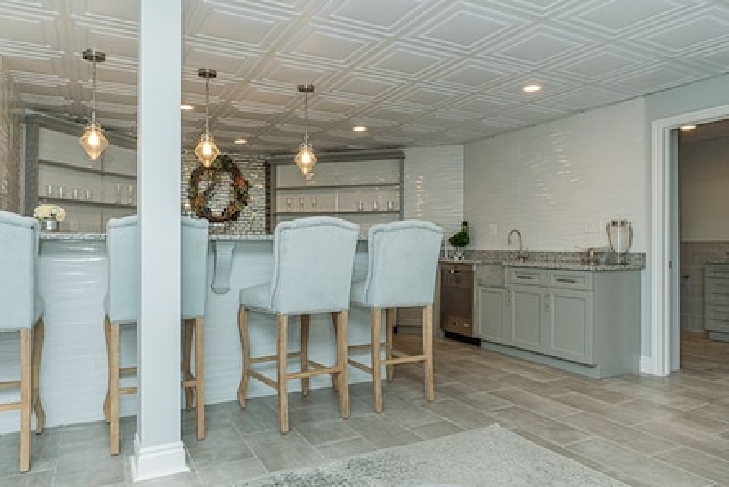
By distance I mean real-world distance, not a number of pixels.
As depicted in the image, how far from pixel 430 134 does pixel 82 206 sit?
3985 mm

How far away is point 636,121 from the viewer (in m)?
4.43

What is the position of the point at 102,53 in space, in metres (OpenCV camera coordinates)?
(-1.78, -1.29, 3.37)

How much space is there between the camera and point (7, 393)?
2.65 metres

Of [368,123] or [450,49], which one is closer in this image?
[450,49]

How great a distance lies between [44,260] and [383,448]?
6.94 ft

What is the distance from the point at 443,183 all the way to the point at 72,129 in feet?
14.1

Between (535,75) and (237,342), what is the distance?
2.98 m

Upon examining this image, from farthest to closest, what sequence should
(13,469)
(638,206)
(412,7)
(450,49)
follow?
(638,206) > (450,49) > (412,7) > (13,469)

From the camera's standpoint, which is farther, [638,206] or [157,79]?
[638,206]

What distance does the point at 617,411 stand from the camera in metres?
3.19

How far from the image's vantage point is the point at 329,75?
3.90 metres

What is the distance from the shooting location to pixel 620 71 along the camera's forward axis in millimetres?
3799

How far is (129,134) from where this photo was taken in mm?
5760

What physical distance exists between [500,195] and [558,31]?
284cm

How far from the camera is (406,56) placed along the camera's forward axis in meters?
3.51

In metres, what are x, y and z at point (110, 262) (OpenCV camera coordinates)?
(-1.24, 0.09, 2.39)

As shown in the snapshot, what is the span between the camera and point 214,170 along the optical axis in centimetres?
672

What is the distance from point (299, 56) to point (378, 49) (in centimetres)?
55

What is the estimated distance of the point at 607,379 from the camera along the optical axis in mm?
4002

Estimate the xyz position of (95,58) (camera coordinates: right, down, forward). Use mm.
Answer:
(-1851, -1272, 3416)

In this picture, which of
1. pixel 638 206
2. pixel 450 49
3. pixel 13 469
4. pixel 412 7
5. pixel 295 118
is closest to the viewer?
pixel 13 469

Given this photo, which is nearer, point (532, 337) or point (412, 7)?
point (412, 7)
